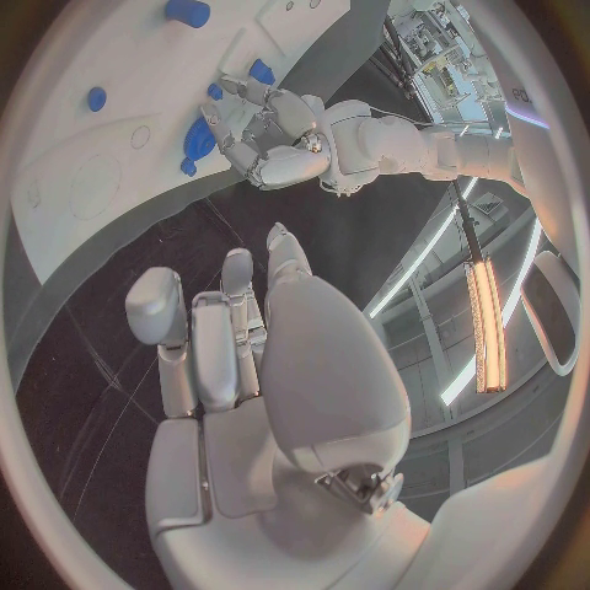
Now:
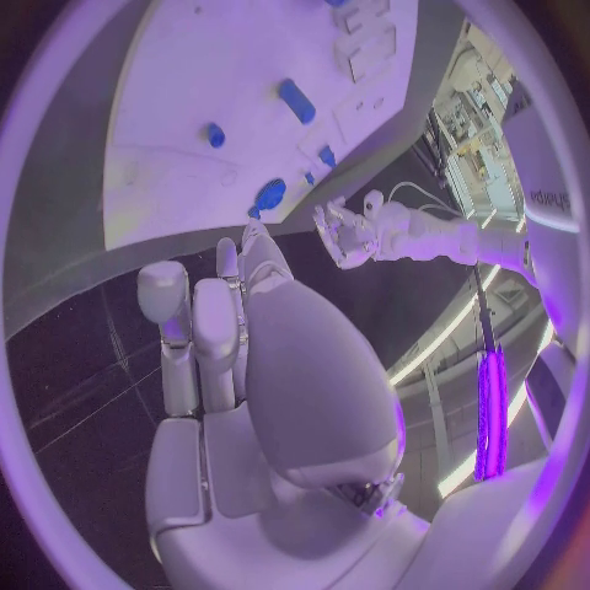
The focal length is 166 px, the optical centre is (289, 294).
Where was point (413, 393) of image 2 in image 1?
[403, 311]
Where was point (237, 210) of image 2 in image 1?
[166, 169]
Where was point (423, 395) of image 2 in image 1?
[412, 311]
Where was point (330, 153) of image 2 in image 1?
[264, 68]
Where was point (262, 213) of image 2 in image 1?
[198, 164]
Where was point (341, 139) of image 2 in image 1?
[275, 49]
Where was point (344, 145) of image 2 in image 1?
[282, 56]
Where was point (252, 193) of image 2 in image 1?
[178, 143]
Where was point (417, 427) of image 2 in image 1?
[411, 342]
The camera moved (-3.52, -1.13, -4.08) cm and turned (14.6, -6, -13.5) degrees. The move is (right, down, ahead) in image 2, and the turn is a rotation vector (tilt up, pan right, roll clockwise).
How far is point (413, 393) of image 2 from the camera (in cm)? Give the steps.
Same point in image 1: (403, 311)
Lens distortion: too large to triangulate
Depth by eye ≈ 214.3 cm
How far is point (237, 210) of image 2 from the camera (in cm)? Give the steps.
Same point in image 1: (166, 169)
Lens distortion: too large to triangulate
Depth by eye ≈ 27.0 cm
